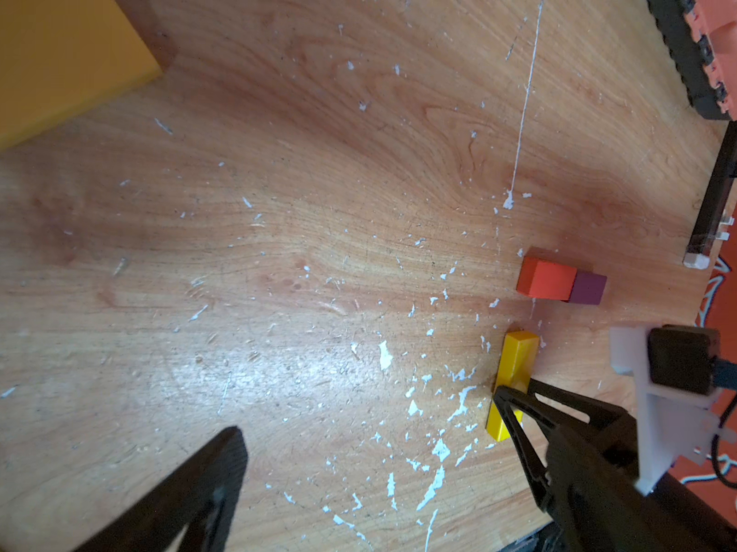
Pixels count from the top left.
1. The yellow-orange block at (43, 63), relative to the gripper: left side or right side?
Left.
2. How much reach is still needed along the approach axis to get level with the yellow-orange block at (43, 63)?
4.7 cm.
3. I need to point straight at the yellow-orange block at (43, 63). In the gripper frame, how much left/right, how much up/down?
Left by 10.6 cm; up by 9.8 cm.
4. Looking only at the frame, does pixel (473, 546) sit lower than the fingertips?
Yes.
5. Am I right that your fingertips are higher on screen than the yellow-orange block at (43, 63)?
No.
